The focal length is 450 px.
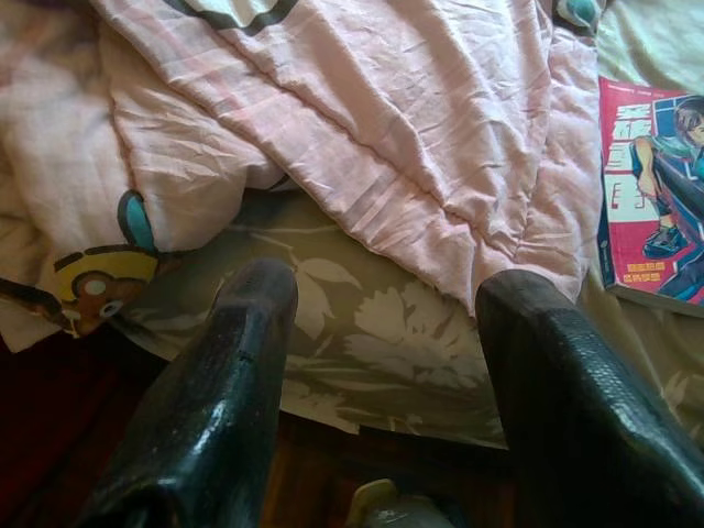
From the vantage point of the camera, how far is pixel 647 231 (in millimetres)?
310

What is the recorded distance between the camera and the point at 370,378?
36.1 centimetres

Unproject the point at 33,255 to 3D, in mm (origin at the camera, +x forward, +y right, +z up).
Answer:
(242, -173, 5)

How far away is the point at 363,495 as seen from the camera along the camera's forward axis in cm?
33.9

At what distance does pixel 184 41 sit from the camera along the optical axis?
25.8cm

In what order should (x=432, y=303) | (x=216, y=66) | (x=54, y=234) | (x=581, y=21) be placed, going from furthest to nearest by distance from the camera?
1. (x=581, y=21)
2. (x=432, y=303)
3. (x=216, y=66)
4. (x=54, y=234)

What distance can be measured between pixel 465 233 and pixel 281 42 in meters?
0.17

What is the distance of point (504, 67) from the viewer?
340 millimetres

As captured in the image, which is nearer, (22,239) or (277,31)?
(22,239)

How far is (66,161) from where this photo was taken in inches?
8.95

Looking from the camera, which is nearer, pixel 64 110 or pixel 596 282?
pixel 64 110

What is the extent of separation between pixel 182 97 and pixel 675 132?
14.67 inches

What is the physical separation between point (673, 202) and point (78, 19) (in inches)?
15.80

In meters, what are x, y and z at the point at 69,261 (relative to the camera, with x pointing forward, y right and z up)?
(0.228, -0.144, 0.002)

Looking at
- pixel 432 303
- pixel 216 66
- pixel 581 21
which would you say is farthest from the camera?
pixel 581 21

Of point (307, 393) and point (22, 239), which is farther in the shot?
point (307, 393)

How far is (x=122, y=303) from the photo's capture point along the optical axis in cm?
25.7

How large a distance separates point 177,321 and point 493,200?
240 mm

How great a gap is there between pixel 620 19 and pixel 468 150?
0.29 metres

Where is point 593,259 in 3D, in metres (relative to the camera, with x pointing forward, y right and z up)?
(0.293, 0.158, 0.004)

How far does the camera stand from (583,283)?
0.29 metres

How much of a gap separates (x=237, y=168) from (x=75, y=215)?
0.275ft

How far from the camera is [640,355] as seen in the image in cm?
29.2
